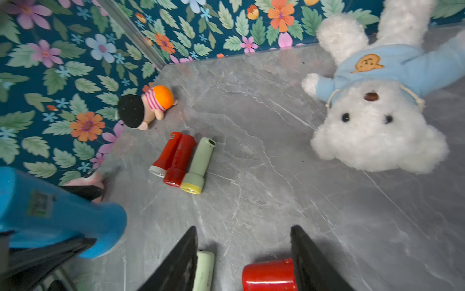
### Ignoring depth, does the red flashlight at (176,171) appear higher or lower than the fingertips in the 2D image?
Higher

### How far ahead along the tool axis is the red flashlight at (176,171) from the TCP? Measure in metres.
0.25 metres

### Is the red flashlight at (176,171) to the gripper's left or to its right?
Left

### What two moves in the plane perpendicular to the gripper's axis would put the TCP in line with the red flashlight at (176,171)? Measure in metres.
Left by 0.15 metres, down by 0.14 metres

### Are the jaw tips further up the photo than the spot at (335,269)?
Yes

